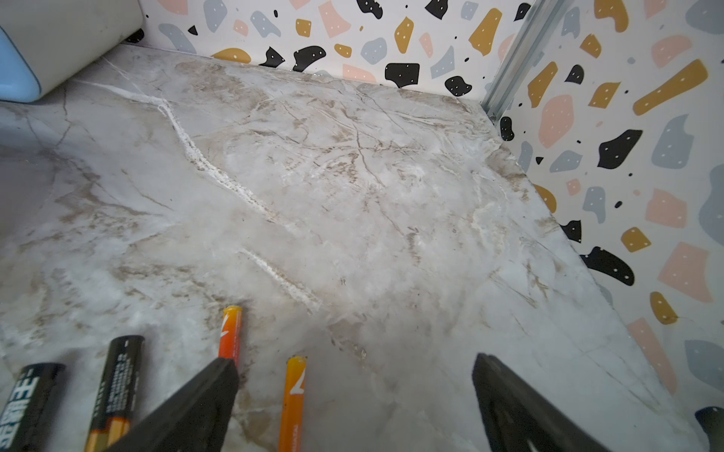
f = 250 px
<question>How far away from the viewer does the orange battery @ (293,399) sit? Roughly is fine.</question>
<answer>13 cm</answer>
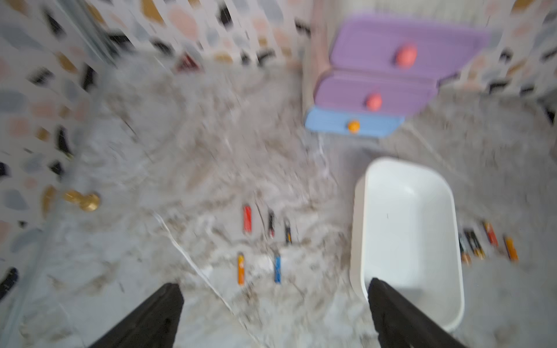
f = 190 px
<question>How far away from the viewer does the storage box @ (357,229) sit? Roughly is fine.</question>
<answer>34 cm</answer>
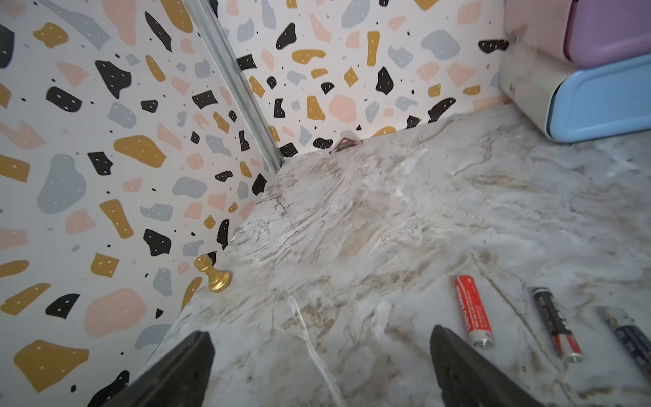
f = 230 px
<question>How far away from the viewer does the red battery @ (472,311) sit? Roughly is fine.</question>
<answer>16 cm</answer>
